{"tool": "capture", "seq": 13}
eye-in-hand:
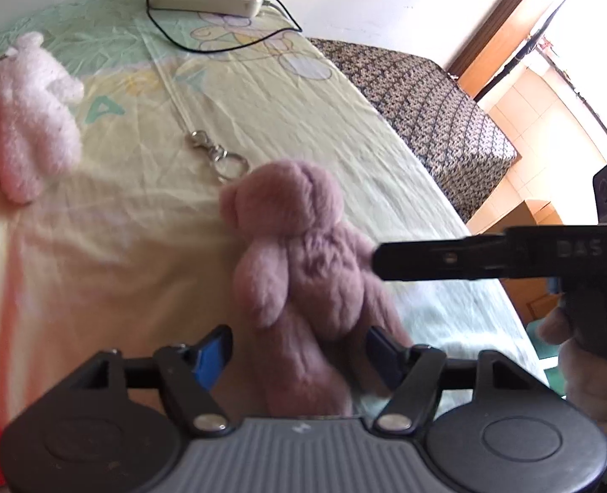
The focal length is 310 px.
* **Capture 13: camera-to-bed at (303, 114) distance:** 28.0 cm
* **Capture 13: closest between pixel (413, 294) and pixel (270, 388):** pixel (270, 388)
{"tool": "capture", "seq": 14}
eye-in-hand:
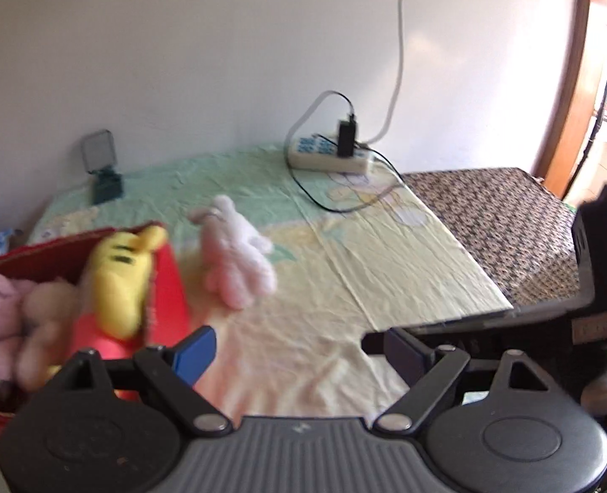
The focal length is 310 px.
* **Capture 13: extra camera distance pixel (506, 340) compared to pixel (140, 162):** 3.8 cm
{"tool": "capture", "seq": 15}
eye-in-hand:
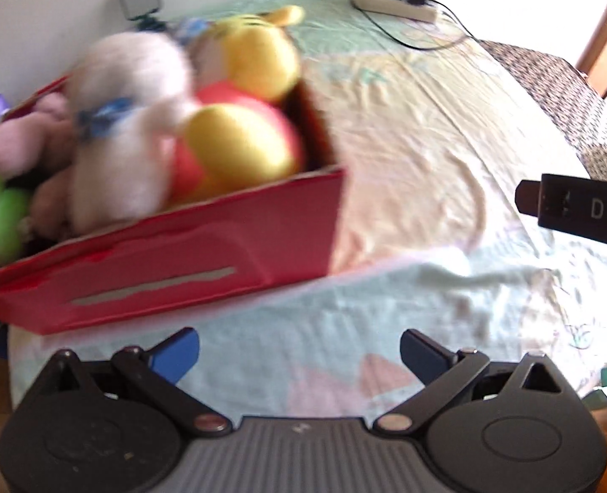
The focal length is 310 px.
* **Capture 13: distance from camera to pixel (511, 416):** 5.2 cm
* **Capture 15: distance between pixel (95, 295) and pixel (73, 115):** 11.5 cm
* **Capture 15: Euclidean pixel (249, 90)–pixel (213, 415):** 15.9 cm
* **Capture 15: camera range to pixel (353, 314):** 23.5 cm
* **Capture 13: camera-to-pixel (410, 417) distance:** 6.0 cm
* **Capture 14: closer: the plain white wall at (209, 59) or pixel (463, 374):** pixel (463, 374)
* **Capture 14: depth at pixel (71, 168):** 55.4 cm
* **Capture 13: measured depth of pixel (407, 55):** 84.5 cm
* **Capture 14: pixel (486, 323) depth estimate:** 12.8 cm
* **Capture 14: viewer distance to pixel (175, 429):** 5.3 cm
